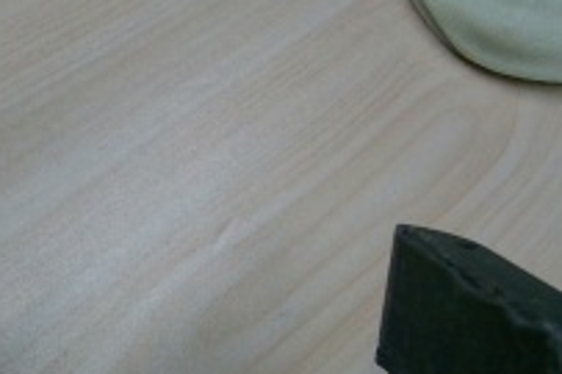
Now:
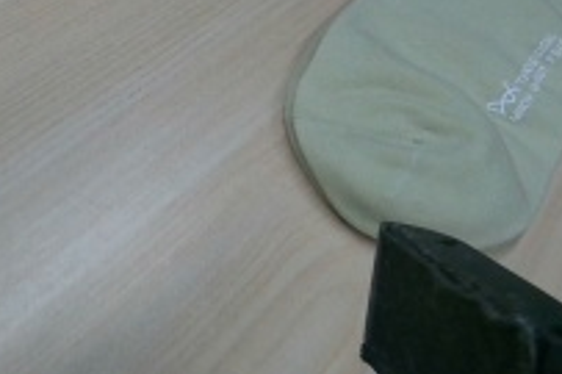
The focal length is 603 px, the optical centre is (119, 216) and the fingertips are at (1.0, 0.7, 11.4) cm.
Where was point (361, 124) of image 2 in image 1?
out of view
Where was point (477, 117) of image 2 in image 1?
out of view
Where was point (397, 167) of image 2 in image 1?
[515, 4]
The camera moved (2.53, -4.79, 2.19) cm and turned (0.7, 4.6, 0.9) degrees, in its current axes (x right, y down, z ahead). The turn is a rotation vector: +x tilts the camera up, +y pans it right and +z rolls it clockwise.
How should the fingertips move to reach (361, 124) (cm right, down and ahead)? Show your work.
In image 1: out of view, so can't triangulate
Depth by eye ~ 17.6 cm
Right of the camera = (x - centre x) * depth / focal length = (361 - 119) * 17.6 / 603 = 7.1 cm
Down from the camera = (y - centre y) * depth / focal length = (124 - 216) * 17.6 / 603 = -2.7 cm
Offset = (right, down, depth) - fingertips = (7.1, -2.7, 17.6) - (1.0, 0.7, 11.4) = (6.1, -3.4, 6.2) cm
Would closing now pinch that exact spot? no
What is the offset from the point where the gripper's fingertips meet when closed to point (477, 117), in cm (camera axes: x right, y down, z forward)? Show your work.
In image 1: out of view, so can't triangulate
Depth by eye ~ 18.4 cm
Right of the camera = (x - centre x) * depth / focal length = (477 - 119) * 18.4 / 603 = 10.9 cm
Down from the camera = (y - centre y) * depth / focal length = (117 - 216) * 18.4 / 603 = -3.0 cm
Offset = (right, down, depth) - fingertips = (10.9, -3.0, 18.4) - (1.0, 0.7, 11.4) = (9.9, -3.7, 7.0) cm
Would closing now pinch that exact spot? no
